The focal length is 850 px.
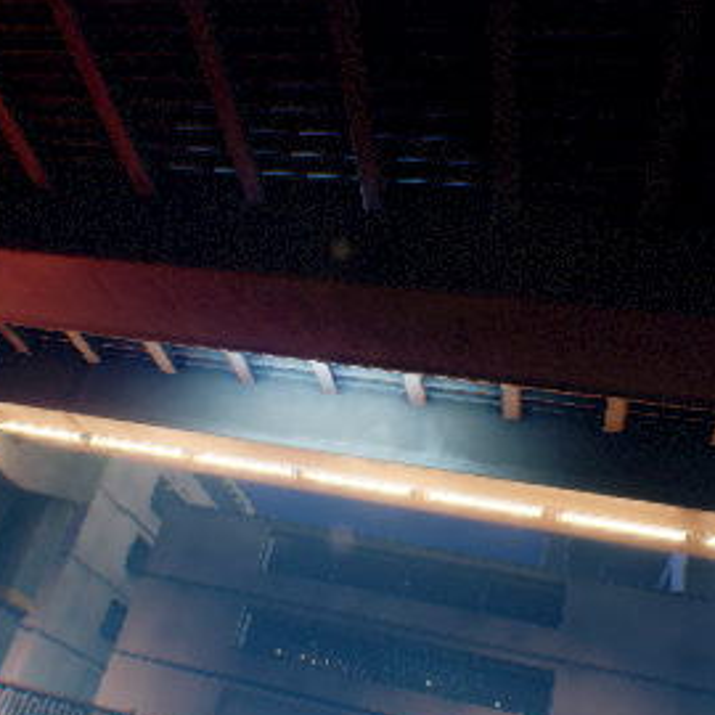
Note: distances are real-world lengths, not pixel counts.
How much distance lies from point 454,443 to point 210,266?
20.2ft

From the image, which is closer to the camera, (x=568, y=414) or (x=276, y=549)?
(x=568, y=414)

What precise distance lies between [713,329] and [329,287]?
472 centimetres

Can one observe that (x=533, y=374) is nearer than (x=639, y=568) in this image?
Yes

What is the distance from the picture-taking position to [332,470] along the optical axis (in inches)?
652

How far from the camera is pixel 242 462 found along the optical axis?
17184 millimetres

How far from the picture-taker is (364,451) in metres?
15.7

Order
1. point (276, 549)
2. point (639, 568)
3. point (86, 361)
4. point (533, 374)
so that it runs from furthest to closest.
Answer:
1. point (639, 568)
2. point (276, 549)
3. point (86, 361)
4. point (533, 374)

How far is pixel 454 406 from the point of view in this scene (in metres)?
15.9

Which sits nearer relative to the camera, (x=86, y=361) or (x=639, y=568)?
(x=86, y=361)

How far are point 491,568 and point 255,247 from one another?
2173 cm

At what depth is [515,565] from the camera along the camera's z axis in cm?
3028

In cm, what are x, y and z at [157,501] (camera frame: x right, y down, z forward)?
(-994, 721, 4171)

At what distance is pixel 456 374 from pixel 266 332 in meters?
2.88

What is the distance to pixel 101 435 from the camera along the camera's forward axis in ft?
59.1

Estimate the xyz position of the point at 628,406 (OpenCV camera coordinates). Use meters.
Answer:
(4.73, 0.88, 14.89)

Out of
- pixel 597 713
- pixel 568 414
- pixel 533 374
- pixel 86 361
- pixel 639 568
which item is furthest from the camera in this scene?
pixel 639 568

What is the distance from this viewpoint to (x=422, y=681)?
97.3ft

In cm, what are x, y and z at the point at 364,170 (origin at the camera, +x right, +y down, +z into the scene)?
(8, -240, 1103)

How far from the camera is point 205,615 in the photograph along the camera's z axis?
1227 inches

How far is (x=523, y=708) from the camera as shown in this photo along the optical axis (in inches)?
1129

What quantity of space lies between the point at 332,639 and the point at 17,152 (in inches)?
915

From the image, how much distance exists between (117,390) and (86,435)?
5.22 feet
